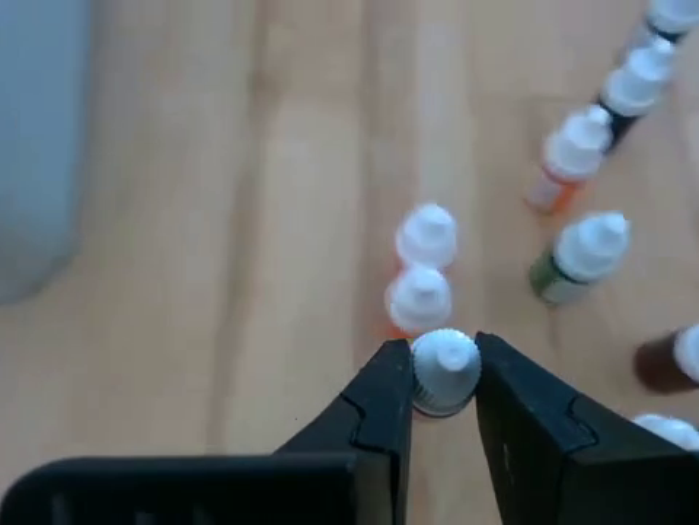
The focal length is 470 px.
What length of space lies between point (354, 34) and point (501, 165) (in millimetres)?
92

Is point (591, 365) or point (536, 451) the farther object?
point (591, 365)

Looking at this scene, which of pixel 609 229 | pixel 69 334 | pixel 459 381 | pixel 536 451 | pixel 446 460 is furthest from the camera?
pixel 69 334

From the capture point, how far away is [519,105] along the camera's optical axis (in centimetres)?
20.1

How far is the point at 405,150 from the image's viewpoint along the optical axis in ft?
0.638

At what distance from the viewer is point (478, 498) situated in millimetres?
147

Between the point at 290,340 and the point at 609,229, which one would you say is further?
the point at 290,340

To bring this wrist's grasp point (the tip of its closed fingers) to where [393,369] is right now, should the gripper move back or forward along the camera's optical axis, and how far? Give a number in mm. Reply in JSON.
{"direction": "back", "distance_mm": 22}

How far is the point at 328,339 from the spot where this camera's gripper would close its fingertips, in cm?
6.6

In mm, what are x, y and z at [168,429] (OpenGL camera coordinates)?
(-59, -55, -160)

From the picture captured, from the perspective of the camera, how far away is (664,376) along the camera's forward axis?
145 mm

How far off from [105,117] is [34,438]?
12.5cm

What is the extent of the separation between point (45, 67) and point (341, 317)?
0.139m

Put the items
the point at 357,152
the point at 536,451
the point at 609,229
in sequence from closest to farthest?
the point at 536,451
the point at 609,229
the point at 357,152

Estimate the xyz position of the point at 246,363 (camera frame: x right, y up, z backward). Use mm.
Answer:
(-35, -35, -166)

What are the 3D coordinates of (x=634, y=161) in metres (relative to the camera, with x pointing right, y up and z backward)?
(0.120, 0.043, -0.188)

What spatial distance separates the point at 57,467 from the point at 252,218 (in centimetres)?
15.2

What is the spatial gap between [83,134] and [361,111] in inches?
4.50

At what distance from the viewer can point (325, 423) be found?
67 mm

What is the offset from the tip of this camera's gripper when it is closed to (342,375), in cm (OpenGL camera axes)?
(-2.2, -1.9, -5.5)

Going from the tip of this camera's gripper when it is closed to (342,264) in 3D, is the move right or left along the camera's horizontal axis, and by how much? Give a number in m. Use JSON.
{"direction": "left", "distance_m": 0.023}

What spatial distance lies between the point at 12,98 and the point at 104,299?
0.069m

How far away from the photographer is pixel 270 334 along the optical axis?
0.556 ft

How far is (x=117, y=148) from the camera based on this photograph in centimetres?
20.0

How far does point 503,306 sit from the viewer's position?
0.169 m

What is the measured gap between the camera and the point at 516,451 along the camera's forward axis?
2.88 inches

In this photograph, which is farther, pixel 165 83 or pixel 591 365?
pixel 165 83
